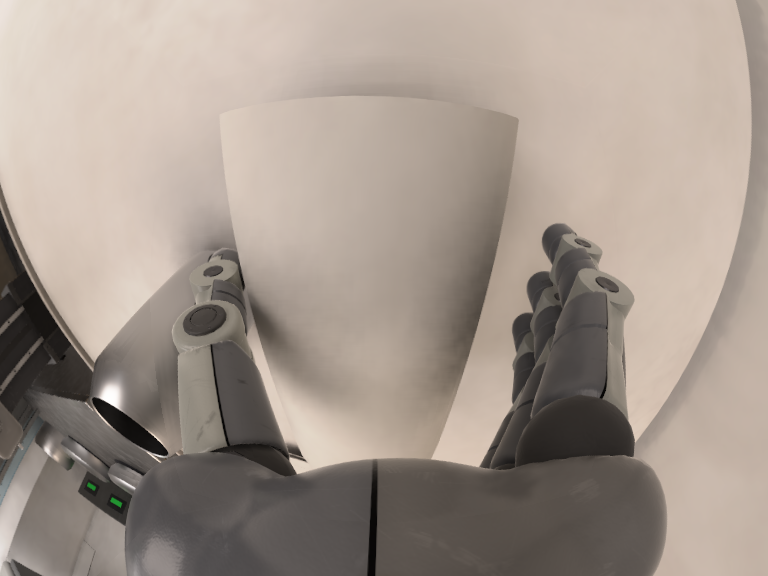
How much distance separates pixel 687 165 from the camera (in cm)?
16.0

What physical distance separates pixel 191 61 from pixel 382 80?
0.483 ft

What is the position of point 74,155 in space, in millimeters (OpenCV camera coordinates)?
(-326, -139, 167)

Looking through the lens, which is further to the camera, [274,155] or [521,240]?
[521,240]

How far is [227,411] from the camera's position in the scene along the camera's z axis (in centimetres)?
6.6

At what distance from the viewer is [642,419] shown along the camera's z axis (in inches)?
15.76

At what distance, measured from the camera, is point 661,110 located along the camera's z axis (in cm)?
14.1

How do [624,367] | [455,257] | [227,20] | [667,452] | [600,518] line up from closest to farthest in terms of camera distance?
[600,518] < [624,367] < [455,257] < [227,20] < [667,452]

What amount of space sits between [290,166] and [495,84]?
165mm

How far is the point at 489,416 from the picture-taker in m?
0.350

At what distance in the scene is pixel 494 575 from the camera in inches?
0.66

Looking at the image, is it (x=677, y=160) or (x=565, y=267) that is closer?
(x=565, y=267)

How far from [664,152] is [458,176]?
0.844 feet

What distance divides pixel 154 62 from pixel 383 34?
0.183 m

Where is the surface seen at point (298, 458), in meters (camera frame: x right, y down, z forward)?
(-0.137, 0.272, 0.409)

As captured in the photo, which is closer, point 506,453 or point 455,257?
point 506,453

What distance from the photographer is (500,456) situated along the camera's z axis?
7.0cm

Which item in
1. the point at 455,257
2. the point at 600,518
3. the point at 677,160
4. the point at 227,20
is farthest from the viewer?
the point at 677,160

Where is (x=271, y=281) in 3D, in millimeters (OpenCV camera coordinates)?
(-40, -2, 100)

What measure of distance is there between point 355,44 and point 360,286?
16.5 cm

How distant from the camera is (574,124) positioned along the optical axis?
0.538 ft

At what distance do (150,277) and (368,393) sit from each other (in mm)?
277

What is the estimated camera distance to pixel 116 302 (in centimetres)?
26.9
